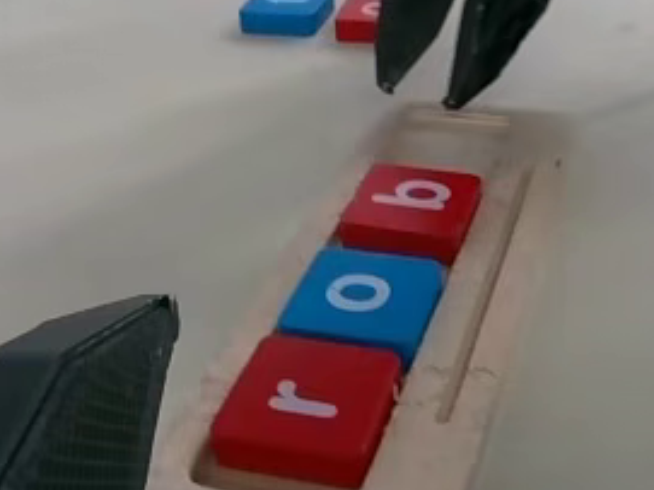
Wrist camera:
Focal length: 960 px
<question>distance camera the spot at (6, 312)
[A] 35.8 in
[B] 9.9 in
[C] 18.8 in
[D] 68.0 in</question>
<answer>B</answer>
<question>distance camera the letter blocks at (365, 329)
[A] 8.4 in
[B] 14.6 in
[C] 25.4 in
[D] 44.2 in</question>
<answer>A</answer>
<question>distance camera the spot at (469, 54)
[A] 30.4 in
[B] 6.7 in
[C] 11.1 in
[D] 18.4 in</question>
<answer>C</answer>
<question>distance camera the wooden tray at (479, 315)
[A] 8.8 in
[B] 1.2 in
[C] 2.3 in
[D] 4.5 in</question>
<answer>A</answer>
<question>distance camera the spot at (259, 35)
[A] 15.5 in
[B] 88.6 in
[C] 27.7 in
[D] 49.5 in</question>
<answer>A</answer>
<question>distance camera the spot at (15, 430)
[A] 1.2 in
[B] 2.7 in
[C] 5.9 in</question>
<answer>B</answer>
